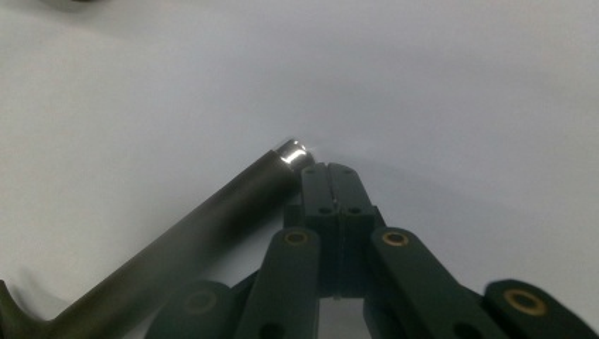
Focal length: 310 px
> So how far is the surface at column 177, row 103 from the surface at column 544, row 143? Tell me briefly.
Straight line: 0.160 metres.
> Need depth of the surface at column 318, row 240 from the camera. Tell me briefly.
0.067 metres from the camera.
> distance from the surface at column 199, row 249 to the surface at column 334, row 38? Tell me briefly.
That's roughly 0.115 metres.
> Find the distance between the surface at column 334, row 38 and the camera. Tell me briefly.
Looks like 0.152 metres.
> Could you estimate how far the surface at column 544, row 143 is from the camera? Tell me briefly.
It's roughly 0.126 metres from the lens.
